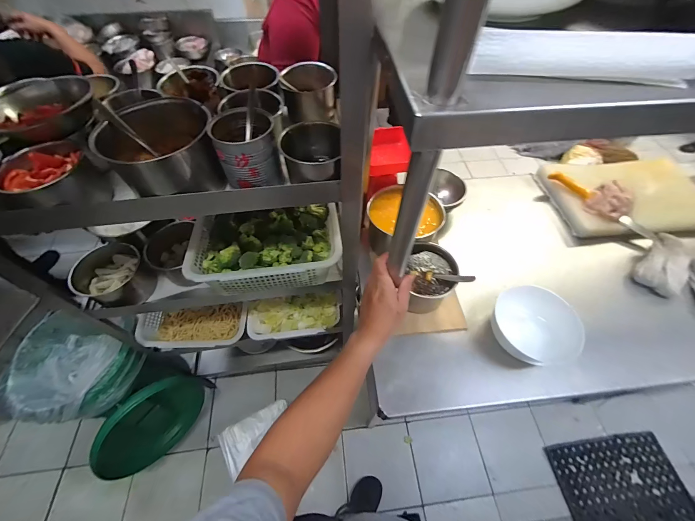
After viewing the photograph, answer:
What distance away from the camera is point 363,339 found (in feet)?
1.50

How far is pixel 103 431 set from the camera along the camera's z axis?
85.8cm

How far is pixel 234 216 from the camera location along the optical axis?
2.461 ft

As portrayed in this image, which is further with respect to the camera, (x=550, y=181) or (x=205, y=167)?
(x=550, y=181)

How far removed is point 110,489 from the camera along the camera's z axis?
113.5cm

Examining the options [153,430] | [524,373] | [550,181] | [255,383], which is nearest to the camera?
[524,373]

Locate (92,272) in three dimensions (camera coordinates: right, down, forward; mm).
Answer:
(-627, 29, 720)

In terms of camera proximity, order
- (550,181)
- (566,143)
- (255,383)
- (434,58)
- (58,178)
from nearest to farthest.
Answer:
(434,58) < (58,178) < (550,181) < (255,383) < (566,143)

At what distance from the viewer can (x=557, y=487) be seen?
113.8 centimetres

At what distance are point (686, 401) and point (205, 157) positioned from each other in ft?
6.81

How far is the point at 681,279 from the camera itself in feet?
2.44

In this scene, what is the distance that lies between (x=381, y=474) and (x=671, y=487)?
44.37 inches

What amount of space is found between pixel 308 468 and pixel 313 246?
0.46 metres

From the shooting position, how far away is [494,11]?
0.37 metres

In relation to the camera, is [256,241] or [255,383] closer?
[256,241]

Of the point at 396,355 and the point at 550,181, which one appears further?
the point at 550,181

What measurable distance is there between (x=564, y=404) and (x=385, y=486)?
0.89 m

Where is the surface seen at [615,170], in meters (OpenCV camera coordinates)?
(0.929, -0.311, 1.017)

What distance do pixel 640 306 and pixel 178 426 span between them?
5.169 feet

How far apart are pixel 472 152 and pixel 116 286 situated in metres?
2.28

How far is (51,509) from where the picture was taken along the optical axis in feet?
3.31

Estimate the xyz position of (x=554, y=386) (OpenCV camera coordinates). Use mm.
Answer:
(433, 265, 614)

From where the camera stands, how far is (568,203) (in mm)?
886
